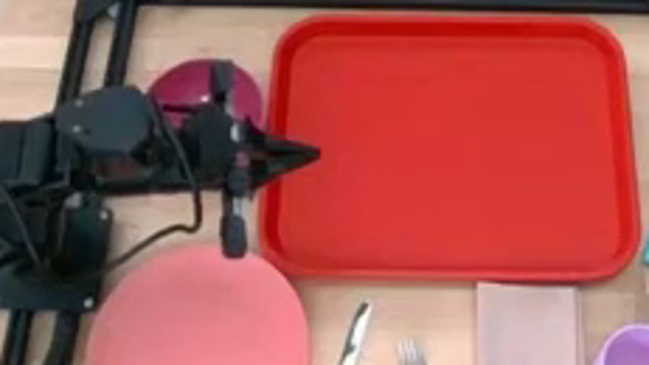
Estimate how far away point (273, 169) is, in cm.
83.5
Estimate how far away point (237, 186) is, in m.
0.817
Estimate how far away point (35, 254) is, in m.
0.918
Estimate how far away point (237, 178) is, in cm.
81.8
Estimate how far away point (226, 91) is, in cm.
82.5
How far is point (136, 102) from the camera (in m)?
0.736
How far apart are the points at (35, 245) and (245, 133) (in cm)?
26.3
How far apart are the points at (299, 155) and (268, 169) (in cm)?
3.4
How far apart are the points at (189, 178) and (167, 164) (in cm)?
2.4
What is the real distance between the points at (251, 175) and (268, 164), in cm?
2.0
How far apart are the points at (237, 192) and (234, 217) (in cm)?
3.1
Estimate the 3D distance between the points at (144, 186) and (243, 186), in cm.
8.7
